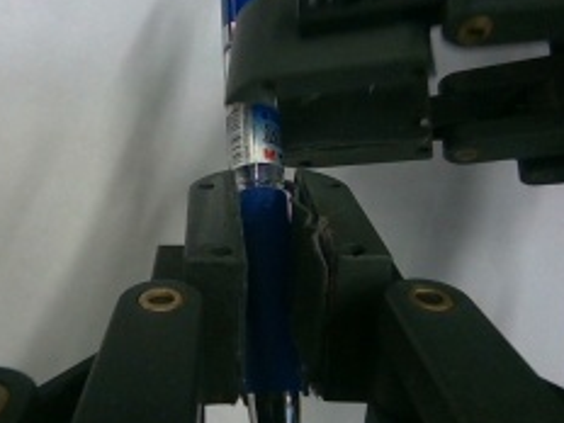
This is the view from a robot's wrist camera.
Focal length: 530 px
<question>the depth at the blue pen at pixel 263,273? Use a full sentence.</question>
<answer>The distance from the camera to the blue pen at pixel 263,273 is 8.9 cm.</answer>
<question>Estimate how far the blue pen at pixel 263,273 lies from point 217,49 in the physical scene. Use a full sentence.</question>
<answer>The segment joining point 217,49 and the blue pen at pixel 263,273 has a length of 12.6 cm.</answer>
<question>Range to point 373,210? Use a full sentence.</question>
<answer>Point 373,210 appears at a camera distance of 19.0 cm.</answer>
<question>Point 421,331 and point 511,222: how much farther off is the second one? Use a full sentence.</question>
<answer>The depth of point 511,222 minus the depth of point 421,331 comes out to 13.6 cm.</answer>
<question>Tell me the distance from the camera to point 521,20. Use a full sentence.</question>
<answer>Point 521,20 is at a depth of 9.3 cm.</answer>
